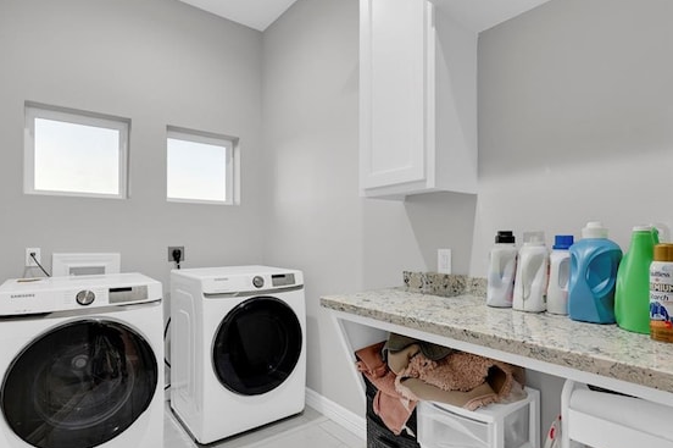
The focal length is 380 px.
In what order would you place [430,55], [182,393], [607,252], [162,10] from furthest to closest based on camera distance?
[162,10], [182,393], [430,55], [607,252]

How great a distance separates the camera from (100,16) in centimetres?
259

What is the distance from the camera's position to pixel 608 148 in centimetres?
125

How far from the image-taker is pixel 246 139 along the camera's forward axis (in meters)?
3.19

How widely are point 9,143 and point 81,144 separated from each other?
0.41 metres

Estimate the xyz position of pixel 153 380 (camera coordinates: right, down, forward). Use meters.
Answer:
(-0.91, 0.77, 1.90)

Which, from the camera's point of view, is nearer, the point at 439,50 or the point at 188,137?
the point at 439,50

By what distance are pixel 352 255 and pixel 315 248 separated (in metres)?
0.40

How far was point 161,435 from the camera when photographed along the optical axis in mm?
1921

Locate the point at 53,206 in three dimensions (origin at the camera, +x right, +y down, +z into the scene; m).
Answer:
(-1.74, -0.10, 2.39)

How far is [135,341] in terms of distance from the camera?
6.11 feet

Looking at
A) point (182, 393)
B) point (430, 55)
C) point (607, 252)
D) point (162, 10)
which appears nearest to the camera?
point (607, 252)

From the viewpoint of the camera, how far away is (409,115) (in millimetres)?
1547

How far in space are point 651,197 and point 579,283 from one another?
0.37m

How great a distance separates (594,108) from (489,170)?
0.42 metres

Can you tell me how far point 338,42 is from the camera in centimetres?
246

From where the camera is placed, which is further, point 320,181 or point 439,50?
point 320,181

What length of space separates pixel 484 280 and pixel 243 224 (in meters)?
2.10

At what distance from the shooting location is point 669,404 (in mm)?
712

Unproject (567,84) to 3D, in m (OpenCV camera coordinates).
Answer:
(0.83, -0.50, 1.36)

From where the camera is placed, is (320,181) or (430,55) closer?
(430,55)

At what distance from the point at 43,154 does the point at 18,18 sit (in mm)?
786

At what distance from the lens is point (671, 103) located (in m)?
1.13
